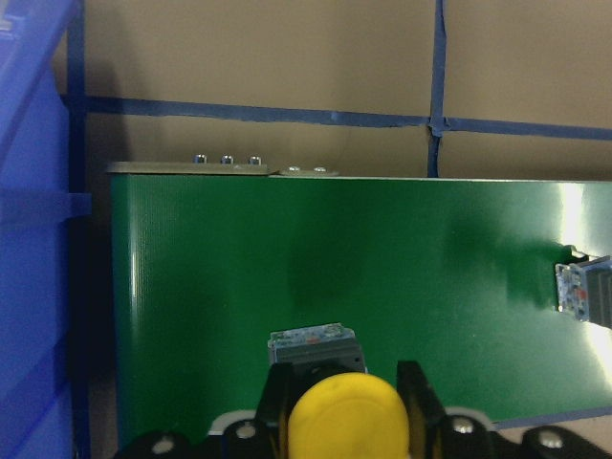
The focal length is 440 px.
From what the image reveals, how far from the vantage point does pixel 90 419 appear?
0.29 meters

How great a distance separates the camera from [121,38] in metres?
0.28

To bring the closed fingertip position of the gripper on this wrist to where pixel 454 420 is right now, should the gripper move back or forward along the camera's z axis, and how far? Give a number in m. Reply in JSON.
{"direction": "back", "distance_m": 0.045}

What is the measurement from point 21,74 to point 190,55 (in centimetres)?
12.9

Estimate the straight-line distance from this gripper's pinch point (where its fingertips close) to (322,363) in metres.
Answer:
0.01

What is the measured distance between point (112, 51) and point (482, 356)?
298mm

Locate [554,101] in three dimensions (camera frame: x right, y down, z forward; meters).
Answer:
(0.197, -0.104, 0.354)

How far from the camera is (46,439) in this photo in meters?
0.23

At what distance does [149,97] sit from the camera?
0.937 feet

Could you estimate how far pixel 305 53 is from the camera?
30.7 centimetres

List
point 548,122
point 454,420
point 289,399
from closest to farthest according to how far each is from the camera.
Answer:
point 454,420
point 289,399
point 548,122

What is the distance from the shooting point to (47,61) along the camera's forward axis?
19.5 centimetres

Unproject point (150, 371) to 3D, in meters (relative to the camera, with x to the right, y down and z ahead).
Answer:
(-0.080, 0.071, 0.224)

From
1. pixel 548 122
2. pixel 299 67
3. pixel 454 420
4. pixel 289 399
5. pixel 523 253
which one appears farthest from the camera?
pixel 548 122

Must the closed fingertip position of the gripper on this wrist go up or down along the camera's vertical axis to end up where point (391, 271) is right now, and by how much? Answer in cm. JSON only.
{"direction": "up", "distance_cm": 3.5}

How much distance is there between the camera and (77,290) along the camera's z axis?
0.28 m

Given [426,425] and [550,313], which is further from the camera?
[550,313]

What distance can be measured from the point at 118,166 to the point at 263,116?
0.382ft

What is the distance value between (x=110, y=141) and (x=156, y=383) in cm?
15.4

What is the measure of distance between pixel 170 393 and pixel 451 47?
0.30 meters

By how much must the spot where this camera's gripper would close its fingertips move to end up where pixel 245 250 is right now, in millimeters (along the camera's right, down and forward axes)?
(-45, -48, 71)

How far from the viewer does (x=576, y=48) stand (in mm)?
356

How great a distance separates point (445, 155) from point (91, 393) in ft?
0.97

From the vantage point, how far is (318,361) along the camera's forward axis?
164 millimetres

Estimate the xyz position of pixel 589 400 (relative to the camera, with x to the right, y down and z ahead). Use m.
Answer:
(0.184, 0.111, 0.289)

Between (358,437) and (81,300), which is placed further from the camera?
(81,300)

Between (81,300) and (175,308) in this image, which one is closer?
(175,308)
